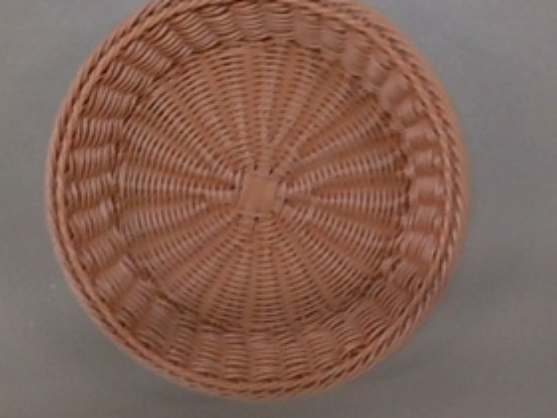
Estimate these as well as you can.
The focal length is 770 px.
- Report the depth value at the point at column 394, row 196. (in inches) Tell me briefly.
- Depth: 22.7 in.
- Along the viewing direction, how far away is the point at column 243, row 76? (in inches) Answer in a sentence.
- I'd say 22.4 in.
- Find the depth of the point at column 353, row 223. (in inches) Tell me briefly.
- Roughly 22.8 in.
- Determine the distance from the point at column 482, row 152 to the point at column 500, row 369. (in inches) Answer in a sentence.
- I'd say 6.8 in.
